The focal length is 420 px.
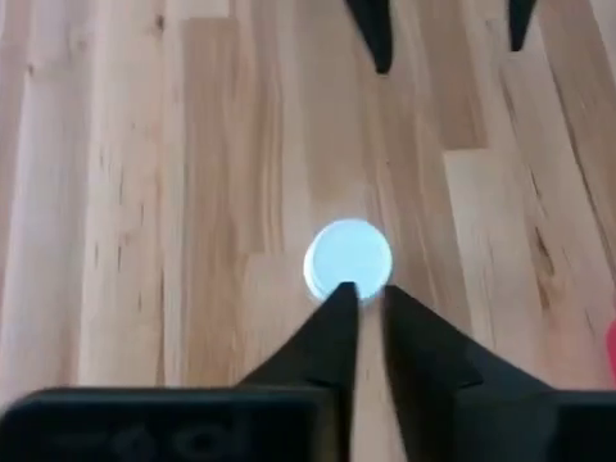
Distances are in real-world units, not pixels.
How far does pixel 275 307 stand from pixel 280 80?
0.499ft

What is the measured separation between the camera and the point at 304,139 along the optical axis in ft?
0.89

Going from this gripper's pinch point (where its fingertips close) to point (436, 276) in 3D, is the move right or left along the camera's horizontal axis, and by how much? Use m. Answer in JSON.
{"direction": "right", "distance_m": 0.060}

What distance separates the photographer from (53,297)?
0.25 metres

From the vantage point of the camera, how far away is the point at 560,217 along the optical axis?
0.25 m

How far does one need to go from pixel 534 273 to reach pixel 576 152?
0.09 metres

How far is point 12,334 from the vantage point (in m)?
0.24

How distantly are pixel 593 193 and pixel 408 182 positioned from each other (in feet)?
0.40

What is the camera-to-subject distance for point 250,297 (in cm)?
24.4

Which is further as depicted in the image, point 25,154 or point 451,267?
point 25,154

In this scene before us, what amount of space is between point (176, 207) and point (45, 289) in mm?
87

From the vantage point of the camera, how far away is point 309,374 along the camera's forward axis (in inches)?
2.42

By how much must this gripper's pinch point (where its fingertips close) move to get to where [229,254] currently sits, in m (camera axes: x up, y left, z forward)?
(0.006, 0.064, 0.143)

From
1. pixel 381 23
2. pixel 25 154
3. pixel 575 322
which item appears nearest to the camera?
pixel 381 23

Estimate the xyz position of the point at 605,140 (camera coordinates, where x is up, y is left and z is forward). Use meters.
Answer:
(0.061, -0.200, 0.265)

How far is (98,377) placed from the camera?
23.5 centimetres

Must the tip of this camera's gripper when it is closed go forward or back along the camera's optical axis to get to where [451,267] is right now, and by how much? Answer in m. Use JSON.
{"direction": "forward", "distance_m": 0.137}

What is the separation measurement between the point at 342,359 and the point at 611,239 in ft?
0.85

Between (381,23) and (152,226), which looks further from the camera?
(152,226)

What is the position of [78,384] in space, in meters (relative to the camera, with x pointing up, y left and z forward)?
(-0.084, 0.125, 0.234)

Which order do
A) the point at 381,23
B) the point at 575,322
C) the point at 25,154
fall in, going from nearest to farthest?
the point at 381,23
the point at 575,322
the point at 25,154

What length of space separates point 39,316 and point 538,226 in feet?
0.99

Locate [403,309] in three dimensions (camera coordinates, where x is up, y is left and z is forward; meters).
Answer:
(-0.017, -0.021, 0.088)

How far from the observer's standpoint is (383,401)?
22.6 centimetres

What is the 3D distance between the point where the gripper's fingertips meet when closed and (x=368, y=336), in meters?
0.14

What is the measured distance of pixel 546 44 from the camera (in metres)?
0.29

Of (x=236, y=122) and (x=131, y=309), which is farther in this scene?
(x=236, y=122)
